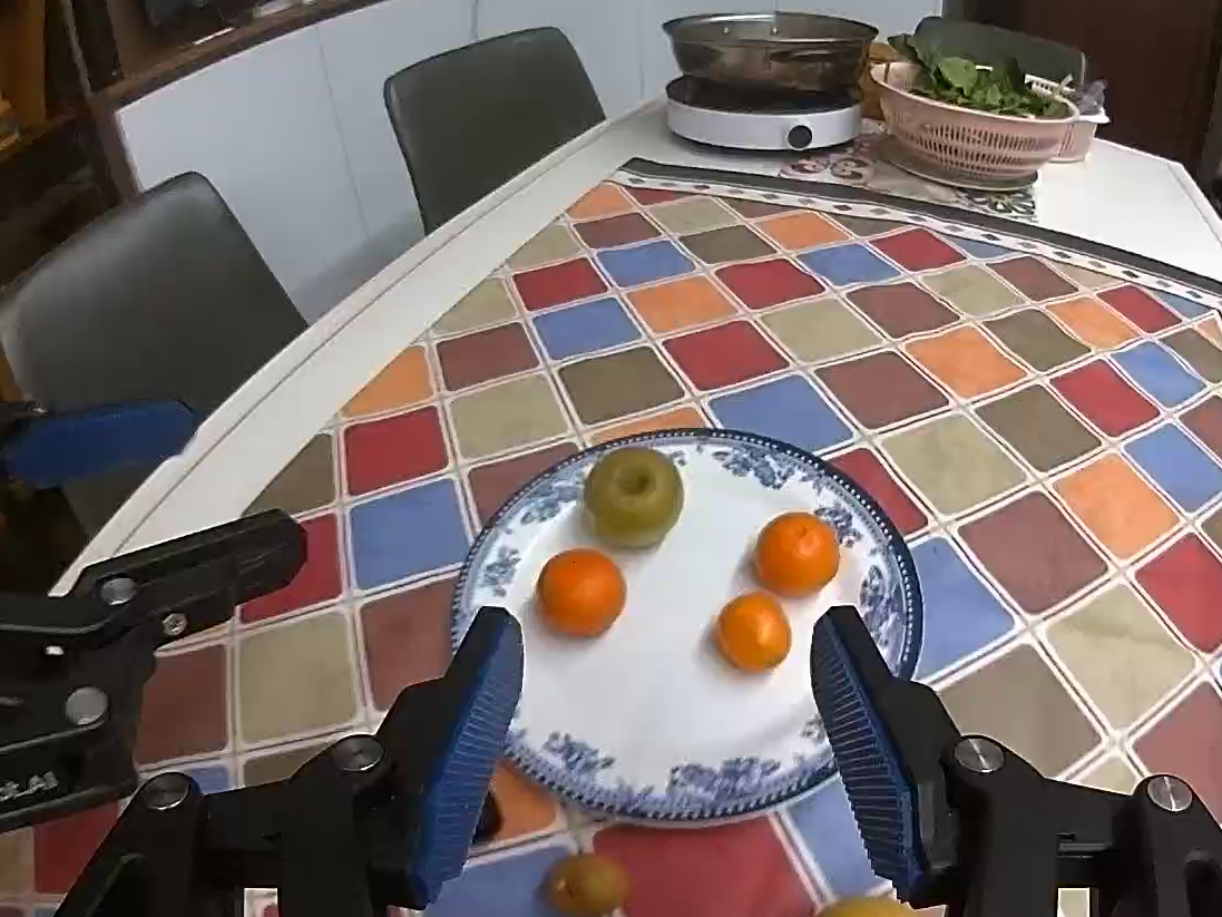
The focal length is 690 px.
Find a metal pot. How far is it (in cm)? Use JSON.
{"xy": [771, 48], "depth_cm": 63.3}
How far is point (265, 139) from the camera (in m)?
0.866
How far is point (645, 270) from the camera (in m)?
0.554
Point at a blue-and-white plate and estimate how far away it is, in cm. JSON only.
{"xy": [657, 786], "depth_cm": 24.2}
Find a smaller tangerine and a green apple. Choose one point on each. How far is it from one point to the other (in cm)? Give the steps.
Smaller tangerine: at (754, 630), depth ~ 27.4 cm
Green apple: at (635, 496), depth ~ 31.6 cm
Offset in the image plane ~ 7.3 cm
Depth offset = 31.6 - 27.4 = 4.2 cm
Distance = sqrt(offset in the image plane**2 + depth offset**2) = sqrt(7.3**2 + 4.2**2) = 8.4 cm
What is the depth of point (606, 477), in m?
0.321
